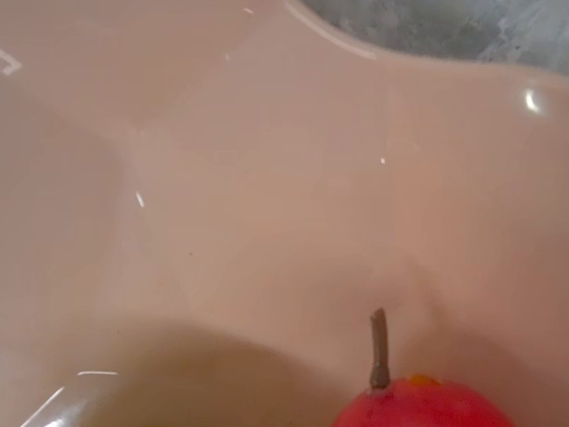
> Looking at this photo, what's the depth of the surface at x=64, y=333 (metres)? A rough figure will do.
Roughly 0.13 meters
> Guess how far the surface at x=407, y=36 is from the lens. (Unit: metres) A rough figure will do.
Roughly 0.13 meters
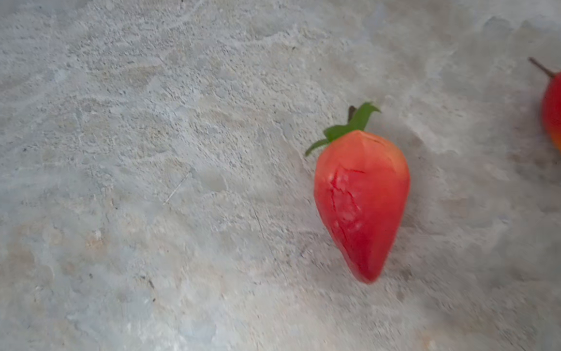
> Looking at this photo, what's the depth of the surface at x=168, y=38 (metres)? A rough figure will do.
Roughly 0.22 meters
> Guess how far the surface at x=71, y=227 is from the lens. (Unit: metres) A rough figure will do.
Roughly 0.21 meters
